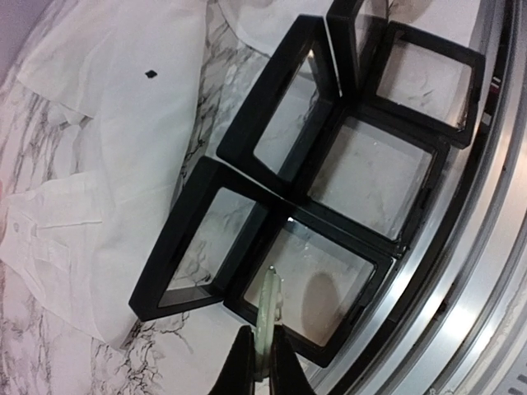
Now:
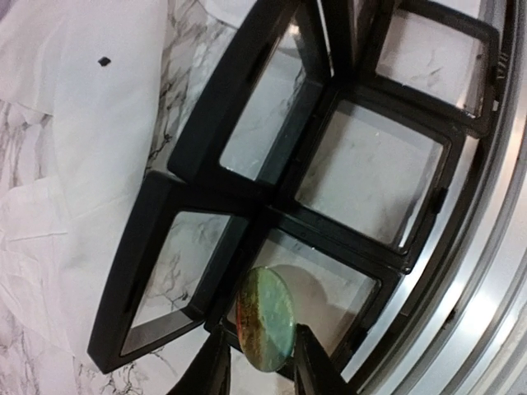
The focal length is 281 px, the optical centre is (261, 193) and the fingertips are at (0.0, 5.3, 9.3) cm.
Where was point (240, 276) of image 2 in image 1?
[258, 259]
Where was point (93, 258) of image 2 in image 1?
[130, 239]
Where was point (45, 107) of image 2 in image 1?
[87, 110]
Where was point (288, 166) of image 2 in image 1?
[302, 168]
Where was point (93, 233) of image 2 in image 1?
[132, 216]
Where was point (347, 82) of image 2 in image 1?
[352, 102]
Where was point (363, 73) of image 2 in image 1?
[365, 95]
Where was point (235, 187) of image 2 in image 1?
[262, 177]
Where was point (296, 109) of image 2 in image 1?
[310, 122]
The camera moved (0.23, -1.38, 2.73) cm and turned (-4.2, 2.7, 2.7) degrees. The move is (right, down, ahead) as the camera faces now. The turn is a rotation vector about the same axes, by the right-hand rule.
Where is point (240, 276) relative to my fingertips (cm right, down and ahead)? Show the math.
Same point in image 1: (258, 259)
Lens distortion: small
Without the rotation = (258, 259) rotated by (4.2, -2.7, -2.7) degrees = (247, 238)
Disparity in y = 238 − 276 = -38 px
Pixels from centre = 238 − 193 = 45 px
Depth = (focal length × move down − pixels from centre × move ahead) ÷ disparity = (281 × (-1.38) − 45 × 2.73) ÷ (-38) = (-387.78 − 122.85) ÷ (-38) = -510.63 ÷ (-38) = 13.4 cm
Right of the camera = (x − centre x) × depth ÷ focal length = (240 − 261) × 13.4 ÷ 281 = -1.0 cm
Down from the camera = (y − centre y) × depth ÷ focal length = (276 − 193) × 13.4 ÷ 281 = 4.0 cm
Offset = (right, down, depth) − fingertips = (-1.0, 4.0, 13.4) − (0.0, 5.3, 9.3) = (-1.0, -1.3, 4.1) cm
Would the fingertips close on that exact spot? no
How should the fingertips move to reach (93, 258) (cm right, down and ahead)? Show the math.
Same point in image 1: (130, 239)
Lens distortion: too large to triangulate
Estimated depth ≈ 12.7 cm
Right of the camera ≈ -8.8 cm
Down from the camera ≈ 3.4 cm
Offset = (right, down, depth) − fingertips = (-8.8, 3.4, 12.7) − (0.0, 5.3, 9.3) = (-8.8, -1.9, 3.4) cm
Would the fingertips close on that exact spot? no
